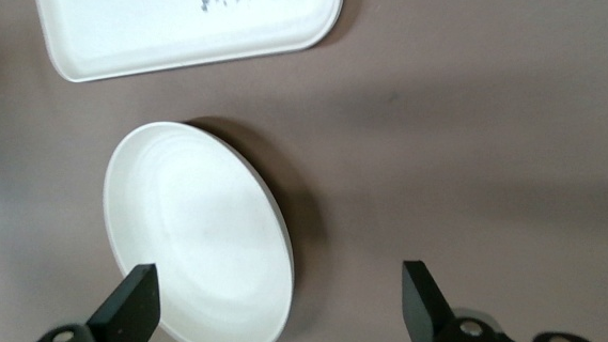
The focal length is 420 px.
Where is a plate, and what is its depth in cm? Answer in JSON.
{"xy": [190, 211], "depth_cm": 35.9}
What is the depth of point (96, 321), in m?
0.114
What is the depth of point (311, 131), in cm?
28.2
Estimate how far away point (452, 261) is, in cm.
25.1
